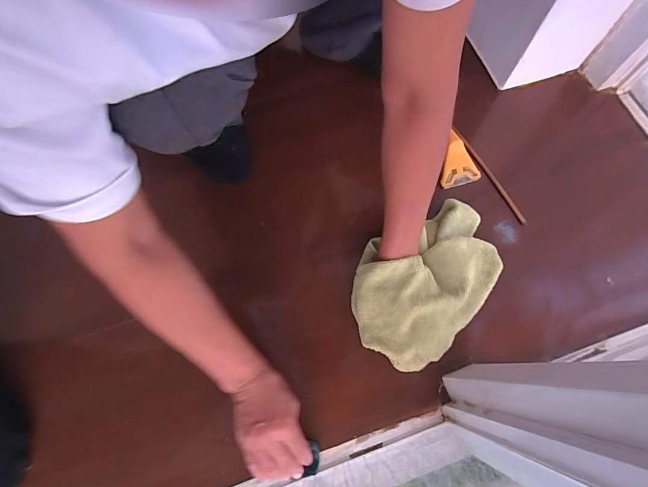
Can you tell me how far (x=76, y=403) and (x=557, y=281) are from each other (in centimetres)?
85.5

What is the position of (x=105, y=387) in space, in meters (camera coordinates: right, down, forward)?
(-0.282, 0.186, 0.451)

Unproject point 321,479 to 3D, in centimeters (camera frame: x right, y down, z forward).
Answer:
(-0.2, 26.9, 40.1)

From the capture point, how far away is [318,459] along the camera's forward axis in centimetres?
41.4

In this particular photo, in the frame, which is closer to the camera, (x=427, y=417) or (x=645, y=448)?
(x=645, y=448)

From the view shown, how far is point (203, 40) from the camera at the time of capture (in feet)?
0.731

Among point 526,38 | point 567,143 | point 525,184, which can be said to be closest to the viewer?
point 526,38

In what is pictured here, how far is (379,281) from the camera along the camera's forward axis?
448 millimetres

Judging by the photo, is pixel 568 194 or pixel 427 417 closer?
pixel 427 417

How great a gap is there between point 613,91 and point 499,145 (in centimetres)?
20.7

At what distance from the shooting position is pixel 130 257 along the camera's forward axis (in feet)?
1.060

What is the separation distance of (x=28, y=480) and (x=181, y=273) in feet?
1.072

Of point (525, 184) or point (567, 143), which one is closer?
point (567, 143)

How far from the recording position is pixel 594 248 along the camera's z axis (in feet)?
2.235

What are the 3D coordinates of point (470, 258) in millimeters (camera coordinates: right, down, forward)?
(197, 21, 471)

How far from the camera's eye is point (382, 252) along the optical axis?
44.8 centimetres

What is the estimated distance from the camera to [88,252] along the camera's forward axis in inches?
12.16

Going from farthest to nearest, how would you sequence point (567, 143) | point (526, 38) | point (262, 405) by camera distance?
1. point (567, 143)
2. point (526, 38)
3. point (262, 405)

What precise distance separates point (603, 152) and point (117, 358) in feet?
2.829

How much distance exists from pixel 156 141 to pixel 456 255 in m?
0.371

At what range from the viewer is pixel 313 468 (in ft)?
1.342

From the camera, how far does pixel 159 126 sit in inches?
10.31

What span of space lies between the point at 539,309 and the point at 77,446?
2.690ft
